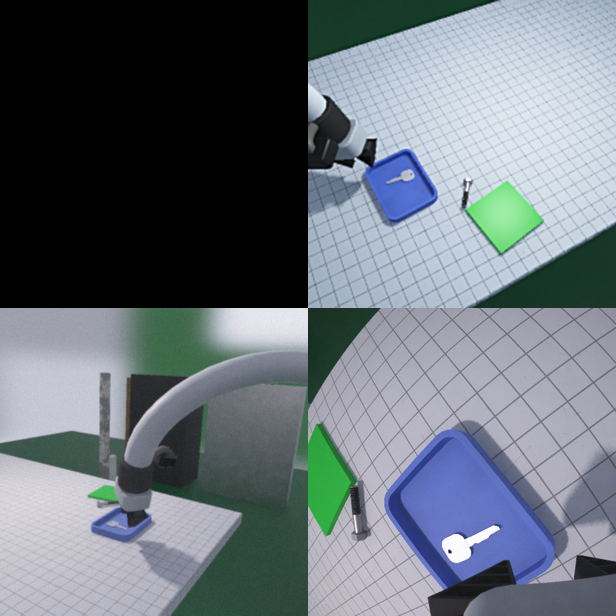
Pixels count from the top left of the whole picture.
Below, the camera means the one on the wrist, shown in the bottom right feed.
Query: What horizontal-and-vertical displacement aligns the gripper with the tray at (467, 509)? Answer in mm. A rough figure will do. Count right and down as positive.
Result: -46, -20
Query: The tile at (324, 480) left of the gripper? (yes/no)
Result: yes
Query: How far to go forward till I'm level with the tile at (324, 480)? Answer in mm. A rough figure will do.
Result: 110
Query: How far above or below the gripper's pointing line is the tile at (324, 480) in the wrist camera image? Answer in mm. A rough figure will do. Count down as positive.
Result: -37
